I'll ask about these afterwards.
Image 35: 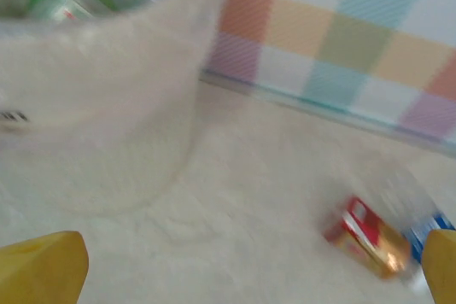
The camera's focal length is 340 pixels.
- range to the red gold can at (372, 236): 391 millimeters
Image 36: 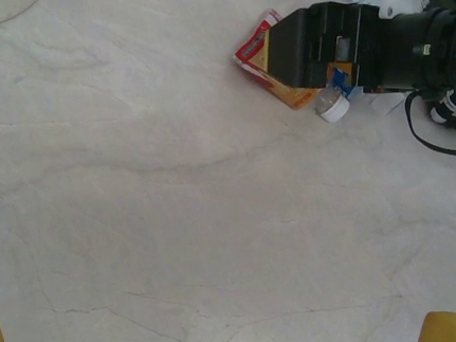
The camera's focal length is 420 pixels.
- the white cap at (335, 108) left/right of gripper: right
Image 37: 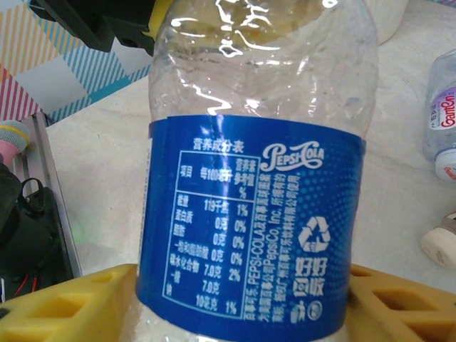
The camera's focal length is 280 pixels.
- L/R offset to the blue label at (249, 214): right by 3 millimeters
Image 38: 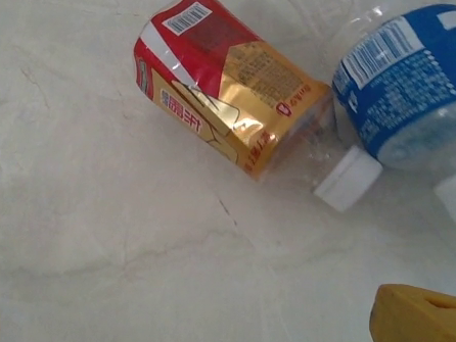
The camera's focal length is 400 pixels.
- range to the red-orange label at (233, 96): 186 millimeters
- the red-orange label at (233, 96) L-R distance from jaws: right by 24 millimeters
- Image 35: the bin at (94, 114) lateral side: left
